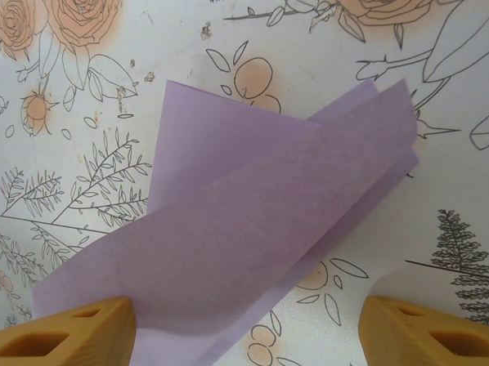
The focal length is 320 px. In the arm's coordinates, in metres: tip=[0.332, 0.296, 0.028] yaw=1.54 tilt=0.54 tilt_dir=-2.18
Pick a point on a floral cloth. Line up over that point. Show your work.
Floral cloth: at (83, 163)
Where the gripper would land: (256, 304)
Gap right in the image ~ -0.082 m
Gap up in the image ~ 0.040 m
Image right, in the arm's axes = (cos(yaw), sin(yaw)) = (cos(1.54), sin(1.54)) = (0.031, 1.000)
Image up, in the arm's axes = (-sin(yaw), cos(yaw)) = (-1.000, 0.031)
Move = gap right * image right + gap up * image up = -0.082 * (0.031, 1.000) + 0.040 * (-1.000, 0.031) = (-0.043, -0.081) m
New position = tip + move = (0.332, 0.296) + (-0.043, -0.081) = (0.289, 0.215) m
Distance to move = sqrt((-0.043)**2 + (-0.081)**2) = 0.092 m
Lined up already (within 0.02 m)? 0.092 >= 0.02, so no
